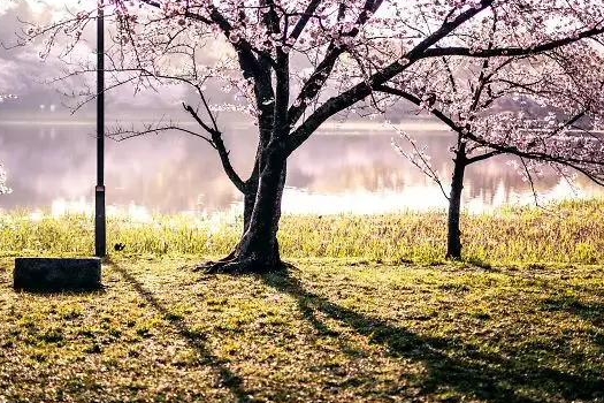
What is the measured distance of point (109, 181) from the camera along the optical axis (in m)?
41.7

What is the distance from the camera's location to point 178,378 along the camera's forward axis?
24.5ft

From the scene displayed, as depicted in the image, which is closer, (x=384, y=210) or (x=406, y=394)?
(x=406, y=394)

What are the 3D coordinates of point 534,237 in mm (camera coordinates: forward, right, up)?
(21838, 6980, -1094)

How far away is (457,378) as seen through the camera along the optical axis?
25.2 ft

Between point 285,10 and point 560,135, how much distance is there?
6570 mm

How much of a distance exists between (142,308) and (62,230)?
11.1 m

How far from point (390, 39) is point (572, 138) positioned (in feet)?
13.8

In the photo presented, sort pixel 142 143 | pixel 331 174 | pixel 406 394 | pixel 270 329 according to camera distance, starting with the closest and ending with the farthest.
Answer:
1. pixel 406 394
2. pixel 270 329
3. pixel 331 174
4. pixel 142 143

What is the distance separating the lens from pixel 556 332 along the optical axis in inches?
378

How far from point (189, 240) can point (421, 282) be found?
8.35 metres

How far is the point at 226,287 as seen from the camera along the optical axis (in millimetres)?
12070

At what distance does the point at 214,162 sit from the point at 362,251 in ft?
119

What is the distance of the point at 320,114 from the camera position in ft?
43.2

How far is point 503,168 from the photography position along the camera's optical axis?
51.9 m

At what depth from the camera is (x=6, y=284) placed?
1193cm

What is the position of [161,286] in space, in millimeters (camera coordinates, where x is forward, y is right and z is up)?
(12162, -2410, -1451)

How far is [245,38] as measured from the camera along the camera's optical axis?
42.9 feet

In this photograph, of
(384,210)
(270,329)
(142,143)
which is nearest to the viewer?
(270,329)

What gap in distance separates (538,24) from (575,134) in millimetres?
3271

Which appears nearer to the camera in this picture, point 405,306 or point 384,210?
point 405,306

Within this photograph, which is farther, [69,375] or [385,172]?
[385,172]

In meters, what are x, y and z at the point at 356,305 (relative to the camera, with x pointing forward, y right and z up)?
(10.98, 0.82, -1.59)
